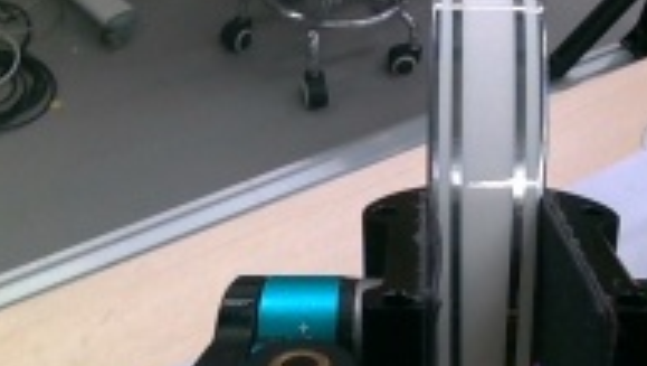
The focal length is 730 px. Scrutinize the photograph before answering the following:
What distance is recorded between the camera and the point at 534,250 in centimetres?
8.9

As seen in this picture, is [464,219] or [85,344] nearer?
[464,219]

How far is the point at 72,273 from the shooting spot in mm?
1124

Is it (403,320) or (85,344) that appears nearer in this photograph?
(403,320)

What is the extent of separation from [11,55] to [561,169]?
125.3 centimetres

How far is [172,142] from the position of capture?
4.322 ft

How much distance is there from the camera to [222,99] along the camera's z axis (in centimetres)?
139.3

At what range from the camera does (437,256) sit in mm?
90

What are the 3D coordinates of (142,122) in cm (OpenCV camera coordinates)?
(-31.7, -10.6, 134.9)

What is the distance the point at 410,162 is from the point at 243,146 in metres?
0.89

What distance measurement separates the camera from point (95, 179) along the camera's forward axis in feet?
4.13

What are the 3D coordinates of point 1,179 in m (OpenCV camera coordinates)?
(-0.520, -0.004, 1.256)

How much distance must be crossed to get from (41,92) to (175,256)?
1095mm

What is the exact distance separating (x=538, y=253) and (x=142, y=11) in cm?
156.5

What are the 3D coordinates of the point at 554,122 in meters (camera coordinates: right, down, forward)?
(0.156, -0.041, 0.476)

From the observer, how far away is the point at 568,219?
0.284ft

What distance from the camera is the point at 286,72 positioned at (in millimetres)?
1445

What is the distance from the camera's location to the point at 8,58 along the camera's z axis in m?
1.44

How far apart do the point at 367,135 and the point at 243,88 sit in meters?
0.26

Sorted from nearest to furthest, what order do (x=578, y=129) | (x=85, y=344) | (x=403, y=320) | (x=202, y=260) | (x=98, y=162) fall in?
(x=403, y=320) → (x=85, y=344) → (x=202, y=260) → (x=578, y=129) → (x=98, y=162)

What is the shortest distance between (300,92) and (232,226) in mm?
1013

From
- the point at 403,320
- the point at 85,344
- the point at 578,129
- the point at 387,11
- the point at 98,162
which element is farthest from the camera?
the point at 387,11
